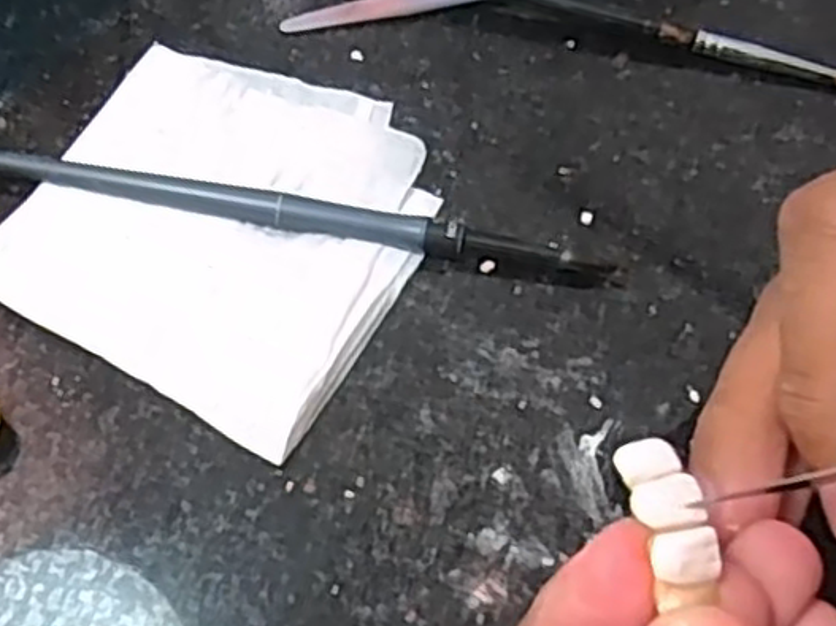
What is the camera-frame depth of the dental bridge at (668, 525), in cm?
14.2
